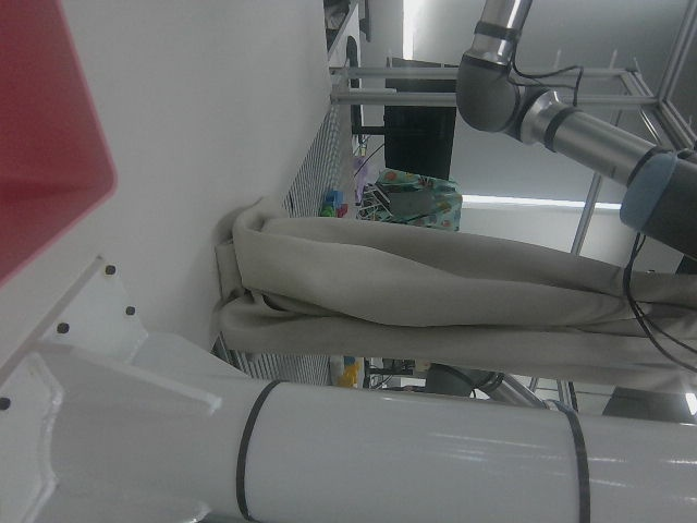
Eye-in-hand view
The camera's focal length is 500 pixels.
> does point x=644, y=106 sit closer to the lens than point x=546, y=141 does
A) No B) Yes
A
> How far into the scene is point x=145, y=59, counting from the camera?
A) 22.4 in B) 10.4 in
A
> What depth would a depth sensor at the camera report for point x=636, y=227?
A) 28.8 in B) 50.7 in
A
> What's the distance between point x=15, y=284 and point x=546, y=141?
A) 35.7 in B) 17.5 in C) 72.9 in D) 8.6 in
A
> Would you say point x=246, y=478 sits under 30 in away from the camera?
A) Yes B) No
A
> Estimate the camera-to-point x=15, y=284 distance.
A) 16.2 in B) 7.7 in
A
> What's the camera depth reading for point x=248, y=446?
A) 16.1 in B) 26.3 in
A
